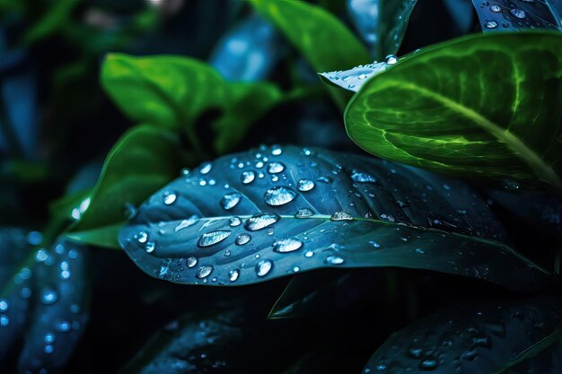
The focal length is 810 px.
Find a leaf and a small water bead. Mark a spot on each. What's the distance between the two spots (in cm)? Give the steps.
Leaf: pixel (317, 239), depth ≈ 16.8 cm
Small water bead: pixel (260, 221), depth ≈ 17.7 cm
Difference across the image ≈ 1.2 cm
Depth difference = 17.7 - 16.8 = 0.9 cm
Total distance = sqrt(difference across the image^2 + depth difference^2) = sqrt(1.2^2 + 0.9^2) = 1.5 cm
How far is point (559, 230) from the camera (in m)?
0.197
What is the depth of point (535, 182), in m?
0.180
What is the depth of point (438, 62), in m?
0.149
